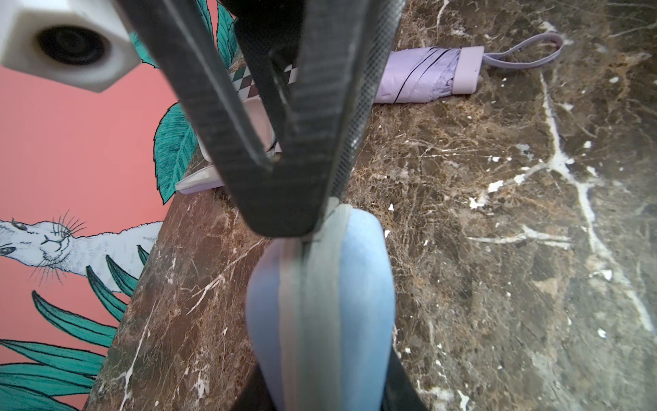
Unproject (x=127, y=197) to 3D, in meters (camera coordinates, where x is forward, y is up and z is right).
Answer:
(0.459, 0.004, -0.388)

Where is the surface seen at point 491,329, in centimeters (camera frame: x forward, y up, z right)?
(18.9, -10.0, 13.9)

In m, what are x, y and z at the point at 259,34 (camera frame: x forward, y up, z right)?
(0.093, 0.063, -0.026)

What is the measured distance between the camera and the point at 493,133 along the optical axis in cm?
24.4

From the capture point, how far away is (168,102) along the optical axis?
519 mm

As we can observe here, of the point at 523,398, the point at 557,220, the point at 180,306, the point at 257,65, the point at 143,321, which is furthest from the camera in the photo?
the point at 143,321

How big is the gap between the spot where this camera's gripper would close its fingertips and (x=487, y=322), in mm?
174

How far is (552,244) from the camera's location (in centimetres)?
19.2

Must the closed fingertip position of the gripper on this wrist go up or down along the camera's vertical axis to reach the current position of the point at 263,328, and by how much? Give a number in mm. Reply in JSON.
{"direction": "up", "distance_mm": 22}

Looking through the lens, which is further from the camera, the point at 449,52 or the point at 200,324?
the point at 200,324

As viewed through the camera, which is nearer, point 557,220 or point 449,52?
point 557,220

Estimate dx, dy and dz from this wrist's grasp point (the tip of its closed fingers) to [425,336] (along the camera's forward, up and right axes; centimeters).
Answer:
(11.2, -6.5, 9.2)

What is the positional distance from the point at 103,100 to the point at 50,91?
2.56 inches

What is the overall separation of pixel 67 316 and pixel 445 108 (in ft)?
2.154

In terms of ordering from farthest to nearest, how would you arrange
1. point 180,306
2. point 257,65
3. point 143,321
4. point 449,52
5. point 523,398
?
point 143,321, point 180,306, point 449,52, point 523,398, point 257,65

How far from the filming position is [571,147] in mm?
209

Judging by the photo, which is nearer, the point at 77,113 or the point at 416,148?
the point at 416,148

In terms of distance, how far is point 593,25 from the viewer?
0.781ft

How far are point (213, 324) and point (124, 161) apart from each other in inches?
14.07

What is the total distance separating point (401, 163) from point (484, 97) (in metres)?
0.114

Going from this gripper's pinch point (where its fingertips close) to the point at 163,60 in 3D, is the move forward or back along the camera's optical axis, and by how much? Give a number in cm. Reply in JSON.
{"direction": "back", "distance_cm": 5.3}

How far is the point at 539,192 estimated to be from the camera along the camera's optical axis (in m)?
0.208

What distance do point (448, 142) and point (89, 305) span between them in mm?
626

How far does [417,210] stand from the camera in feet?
0.824

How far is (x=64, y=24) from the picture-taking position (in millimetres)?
80

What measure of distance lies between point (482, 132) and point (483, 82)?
0.065m

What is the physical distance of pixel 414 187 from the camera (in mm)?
262
